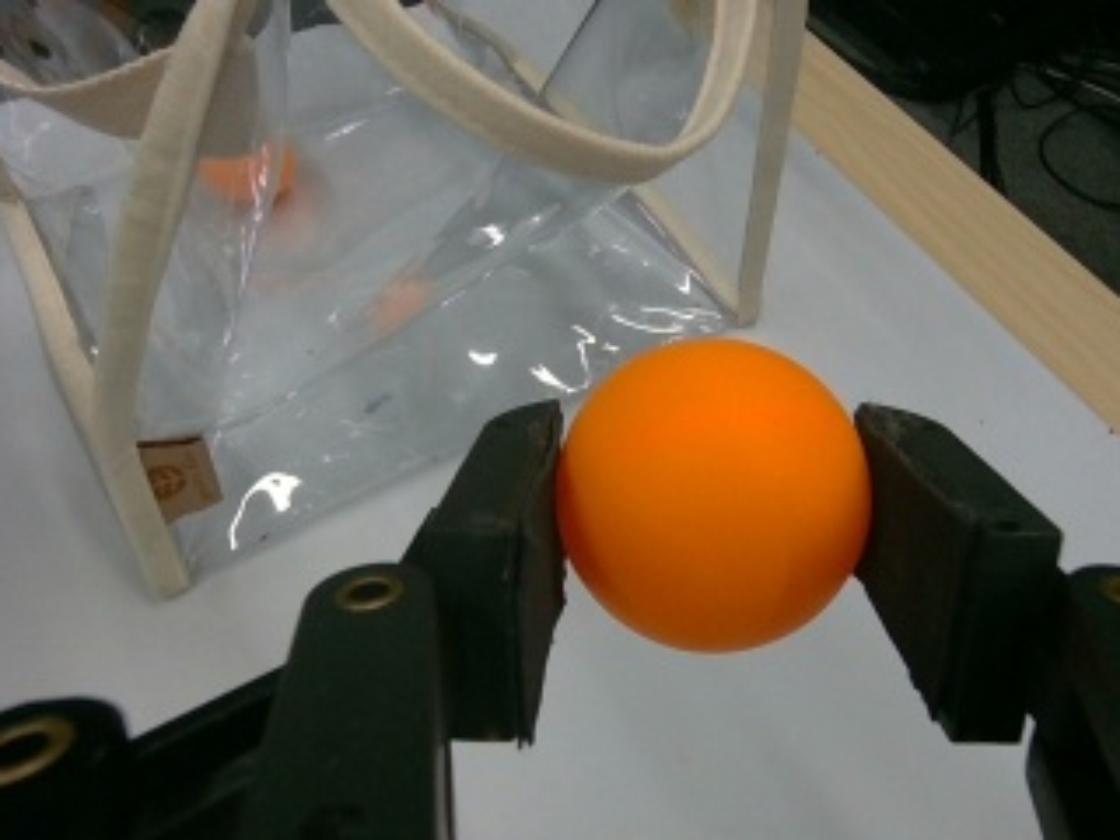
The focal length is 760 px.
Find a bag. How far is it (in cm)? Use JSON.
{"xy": [362, 218], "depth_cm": 34.3}
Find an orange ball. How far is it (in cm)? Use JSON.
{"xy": [736, 474], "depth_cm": 7.4}
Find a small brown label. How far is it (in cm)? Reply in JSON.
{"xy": [176, 460], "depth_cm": 22.7}
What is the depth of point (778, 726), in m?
0.25
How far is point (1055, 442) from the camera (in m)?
0.32
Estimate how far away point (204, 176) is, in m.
0.17
